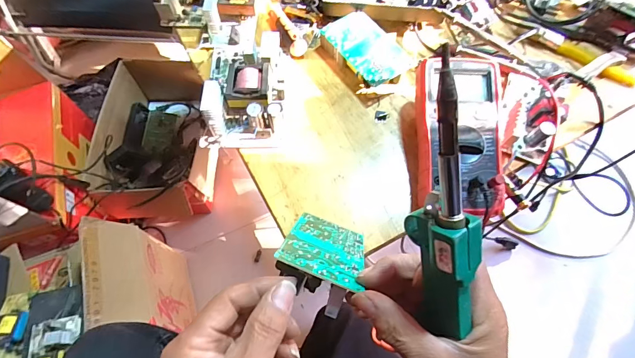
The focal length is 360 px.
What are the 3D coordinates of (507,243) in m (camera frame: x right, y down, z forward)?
(0.487, 0.165, 0.932)

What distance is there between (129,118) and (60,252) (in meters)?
0.47

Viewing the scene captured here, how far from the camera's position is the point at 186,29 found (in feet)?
1.80

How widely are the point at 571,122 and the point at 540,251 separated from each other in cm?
60.4

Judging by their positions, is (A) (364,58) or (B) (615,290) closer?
(A) (364,58)

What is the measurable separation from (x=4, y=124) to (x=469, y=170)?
990 millimetres

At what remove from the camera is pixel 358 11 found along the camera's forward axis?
0.52 m

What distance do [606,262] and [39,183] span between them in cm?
136.0

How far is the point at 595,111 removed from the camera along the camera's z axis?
452mm

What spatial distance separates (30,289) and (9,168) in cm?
26.6

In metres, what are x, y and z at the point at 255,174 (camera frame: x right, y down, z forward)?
(-0.076, -0.006, 0.444)

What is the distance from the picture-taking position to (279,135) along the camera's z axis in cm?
45.7

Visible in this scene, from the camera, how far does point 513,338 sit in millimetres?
880

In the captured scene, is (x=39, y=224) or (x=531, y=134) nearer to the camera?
(x=531, y=134)

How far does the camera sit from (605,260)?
949 mm

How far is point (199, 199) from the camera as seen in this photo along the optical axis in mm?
916

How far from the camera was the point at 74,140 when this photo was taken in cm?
88.9

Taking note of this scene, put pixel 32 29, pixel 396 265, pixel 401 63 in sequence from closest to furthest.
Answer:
pixel 396 265 < pixel 401 63 < pixel 32 29

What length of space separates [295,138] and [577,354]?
0.86m

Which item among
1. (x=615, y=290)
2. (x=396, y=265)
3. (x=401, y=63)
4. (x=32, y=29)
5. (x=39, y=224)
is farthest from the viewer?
(x=32, y=29)

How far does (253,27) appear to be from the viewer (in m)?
0.54

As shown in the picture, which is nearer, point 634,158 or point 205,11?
point 205,11

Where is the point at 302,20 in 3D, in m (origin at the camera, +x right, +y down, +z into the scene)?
(-0.023, -0.237, 0.542)
